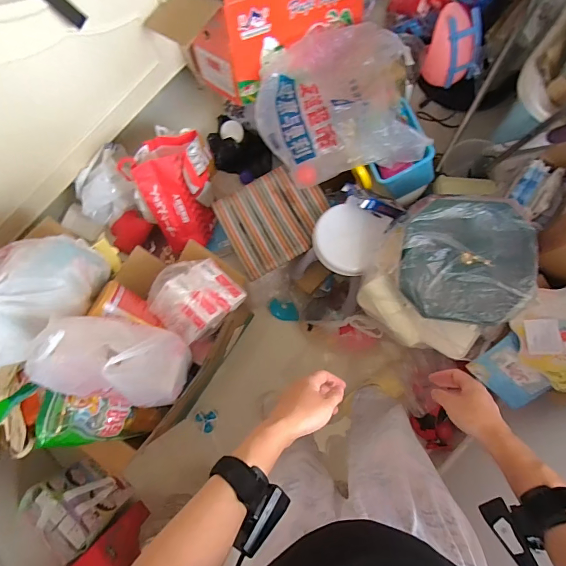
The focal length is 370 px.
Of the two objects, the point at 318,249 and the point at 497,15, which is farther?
the point at 497,15

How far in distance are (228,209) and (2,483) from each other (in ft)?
3.101

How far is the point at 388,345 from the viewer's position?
3.658 ft

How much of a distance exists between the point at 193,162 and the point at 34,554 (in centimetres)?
106.7

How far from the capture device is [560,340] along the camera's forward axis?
2.708ft

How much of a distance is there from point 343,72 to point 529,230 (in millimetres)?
640

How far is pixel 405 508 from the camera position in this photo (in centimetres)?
46.0

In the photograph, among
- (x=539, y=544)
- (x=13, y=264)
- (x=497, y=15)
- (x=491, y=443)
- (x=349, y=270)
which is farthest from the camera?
(x=497, y=15)

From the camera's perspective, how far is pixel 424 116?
4.393 ft

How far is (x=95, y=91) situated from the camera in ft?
3.669

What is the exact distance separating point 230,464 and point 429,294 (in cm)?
57.3

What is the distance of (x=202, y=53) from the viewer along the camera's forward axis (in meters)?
1.090

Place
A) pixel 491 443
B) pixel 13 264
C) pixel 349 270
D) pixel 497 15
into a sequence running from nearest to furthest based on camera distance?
pixel 491 443 → pixel 13 264 → pixel 349 270 → pixel 497 15

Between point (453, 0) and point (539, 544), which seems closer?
point (539, 544)

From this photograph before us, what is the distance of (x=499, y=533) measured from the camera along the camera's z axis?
1.299 ft

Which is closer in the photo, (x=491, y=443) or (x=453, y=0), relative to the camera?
(x=491, y=443)

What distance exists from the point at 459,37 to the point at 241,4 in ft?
2.178

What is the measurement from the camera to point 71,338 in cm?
70.3

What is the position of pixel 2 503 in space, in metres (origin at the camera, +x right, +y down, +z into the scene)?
(-0.707, 0.556, 0.920)

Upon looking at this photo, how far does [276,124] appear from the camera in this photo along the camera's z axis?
0.939 meters

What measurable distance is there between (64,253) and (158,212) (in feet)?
1.036

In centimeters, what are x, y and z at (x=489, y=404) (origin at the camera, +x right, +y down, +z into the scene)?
(27.5, 16.2, 48.6)

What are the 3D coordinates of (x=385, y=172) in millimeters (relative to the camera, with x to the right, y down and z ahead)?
(282, -305, 1005)
